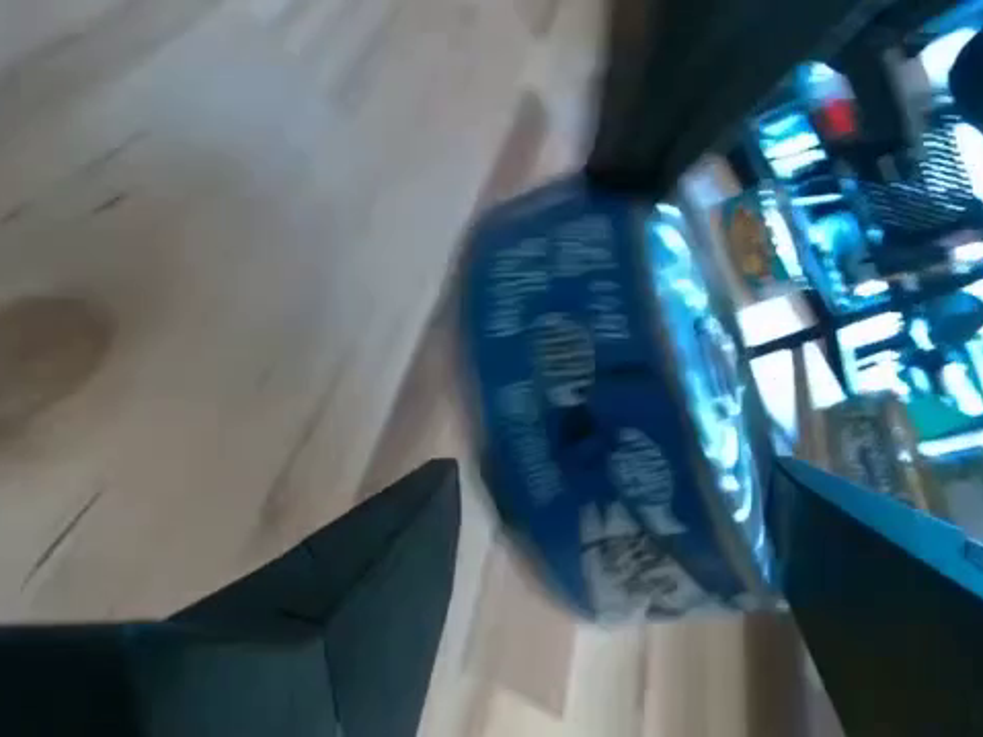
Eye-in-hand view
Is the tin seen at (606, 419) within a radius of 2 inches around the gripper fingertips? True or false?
True.
